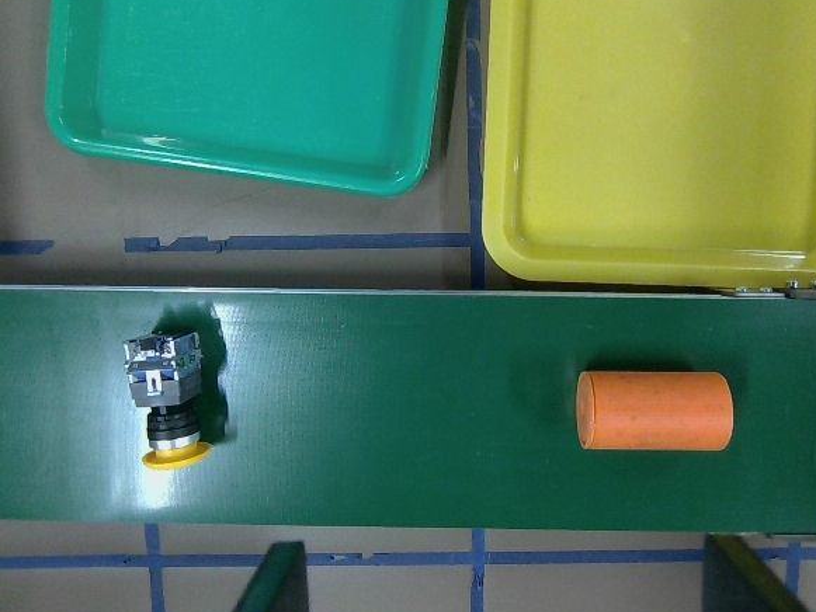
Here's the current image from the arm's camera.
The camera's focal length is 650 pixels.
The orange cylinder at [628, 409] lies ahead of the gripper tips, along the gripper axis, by 8.3 in.
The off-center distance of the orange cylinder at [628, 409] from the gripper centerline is 3.5 in to the right.
